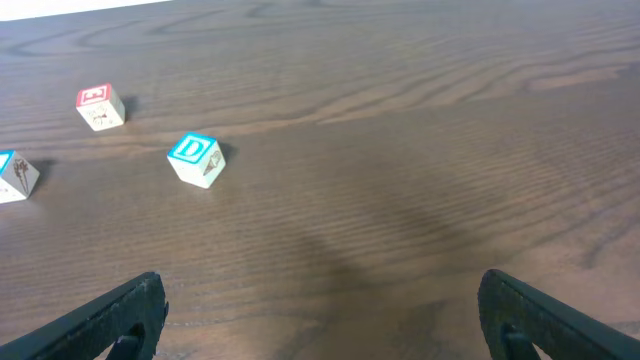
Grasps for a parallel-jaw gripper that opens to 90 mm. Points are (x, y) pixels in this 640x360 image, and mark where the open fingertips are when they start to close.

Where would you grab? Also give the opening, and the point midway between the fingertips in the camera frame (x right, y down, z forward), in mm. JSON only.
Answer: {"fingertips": [[179, 197], [223, 141]], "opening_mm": 66, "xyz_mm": [-98, -10, 277]}

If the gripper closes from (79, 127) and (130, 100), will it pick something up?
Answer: Yes

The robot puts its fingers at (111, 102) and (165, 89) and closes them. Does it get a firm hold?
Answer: No

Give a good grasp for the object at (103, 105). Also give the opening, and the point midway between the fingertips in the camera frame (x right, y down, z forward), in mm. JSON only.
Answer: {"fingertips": [[79, 120], [133, 107]], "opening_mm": 53, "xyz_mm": [-214, -66, 329]}

